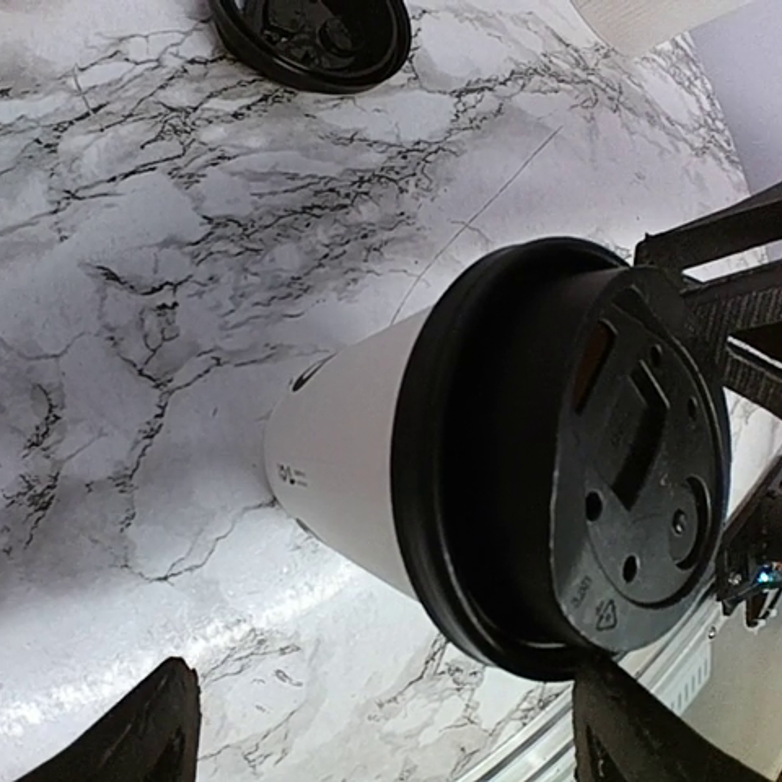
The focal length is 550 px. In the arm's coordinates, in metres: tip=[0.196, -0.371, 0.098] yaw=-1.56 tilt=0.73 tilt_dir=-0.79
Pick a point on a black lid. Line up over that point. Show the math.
Black lid: at (338, 48)
Spot straight below the gripper: (234, 578)
Offset right in the picture ≈ 0.038 m
Offset up in the picture ≈ 0.206 m
Picture right, in the arm's axes = (cos(yaw), sin(yaw)) = (cos(-1.56), sin(-1.56)) = (0.011, -1.000)
Picture up, in the arm's axes = (-sin(yaw), cos(yaw)) = (1.000, 0.011)
Move = offset right × picture right + offset up × picture up = 0.038 × (0.011, -1.000) + 0.206 × (1.000, 0.011) = (0.206, -0.036) m
Target = tip + move = (0.196, -0.371) + (0.206, -0.036) = (0.402, -0.407) m
Length of the move = √(0.206² + (-0.036)²) = 0.209 m
Already lined up (within 0.02 m)? 0.209 ≥ 0.02, so no
